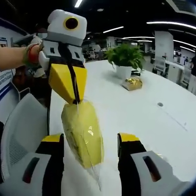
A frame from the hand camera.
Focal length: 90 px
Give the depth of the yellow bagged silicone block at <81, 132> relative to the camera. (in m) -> About 0.077 metres.
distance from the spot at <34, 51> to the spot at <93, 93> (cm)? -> About 46.5 centimetres.
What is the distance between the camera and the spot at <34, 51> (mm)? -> About 150 millimetres.
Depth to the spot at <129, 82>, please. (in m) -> About 0.564 metres.
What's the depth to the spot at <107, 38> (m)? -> About 4.643 metres.
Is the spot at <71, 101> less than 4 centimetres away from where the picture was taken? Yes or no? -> No.
